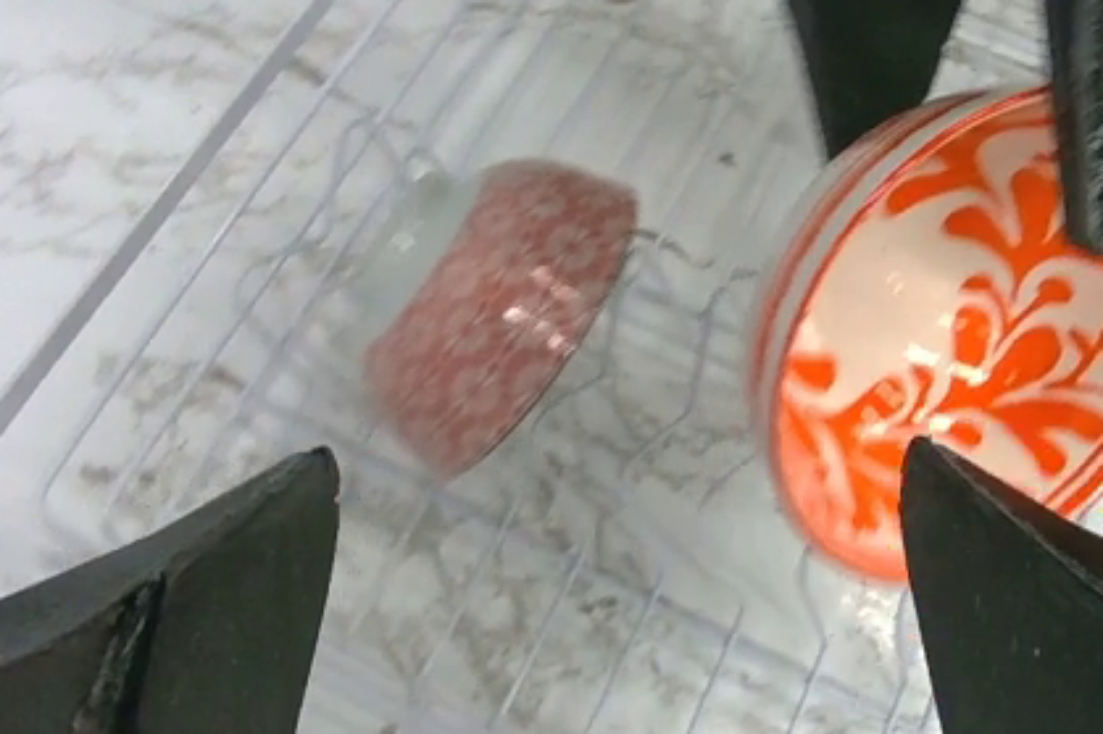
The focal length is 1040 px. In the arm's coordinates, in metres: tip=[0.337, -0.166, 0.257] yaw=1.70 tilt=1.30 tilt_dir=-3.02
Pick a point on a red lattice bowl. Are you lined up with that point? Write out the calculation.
Red lattice bowl: pixel (501, 314)
Where the gripper would land if it went straight down: (622, 671)
Error right in the image ≈ -0.034 m
Error up in the image ≈ 0.083 m
Image right, in the arm's axes = (cos(yaw), sin(yaw)) = (cos(1.70), sin(1.70)) = (-0.129, 0.992)
Image up, in the arm's axes = (-sin(yaw), cos(yaw)) = (-0.992, -0.129)
Move = error right × image right + error up × image up = -0.034 × (-0.129, 0.992) + 0.083 × (-0.992, -0.129) = (-0.078, -0.044) m
Target = tip + move = (0.337, -0.166) + (-0.078, -0.044) = (0.259, -0.210) m
Distance to move = √((-0.078)² + (-0.044)²) = 0.090 m
Lined up (within 0.02 m)? 0.090 ≥ 0.02, so no
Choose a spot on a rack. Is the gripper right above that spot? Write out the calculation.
Rack: pixel (562, 682)
Where the gripper would land if it went straight down: (622, 671)
Error right in the image ≈ -0.022 m
Error up in the image ≈ -0.004 m
Image right, in the arm's axes = (cos(yaw), sin(yaw)) = (cos(1.70), sin(1.70)) = (-0.129, 0.992)
Image up, in the arm's axes = (-sin(yaw), cos(yaw)) = (-0.992, -0.129)
Move = error right × image right + error up × image up = -0.022 × (-0.129, 0.992) + (-0.004) × (-0.992, -0.129) = (0.007, -0.021) m
Target = tip + move = (0.337, -0.166) + (0.007, -0.021) = (0.344, -0.187) m
Distance to move = √(0.007² + (-0.021)²) = 0.022 m
Lined up (within 0.02 m)? 0.022 ≥ 0.02, so no
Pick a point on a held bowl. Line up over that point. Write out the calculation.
Held bowl: pixel (999, 340)
Where the gripper would land if it went straight down: (622, 671)
Error right in the image ≈ 0.079 m
Error up in the image ≈ 0.043 m
Image right, in the arm's axes = (cos(yaw), sin(yaw)) = (cos(1.70), sin(1.70)) = (-0.129, 0.992)
Image up, in the arm's axes = (-sin(yaw), cos(yaw)) = (-0.992, -0.129)
Move = error right × image right + error up × image up = 0.079 × (-0.129, 0.992) + 0.043 × (-0.992, -0.129) = (-0.053, 0.073) m
Target = tip + move = (0.337, -0.166) + (-0.053, 0.073) = (0.284, -0.093) m
Distance to move = √((-0.053)² + 0.073²) = 0.090 m
Lined up to begin with (within 0.02 m)? 0.090 ≥ 0.02, so no
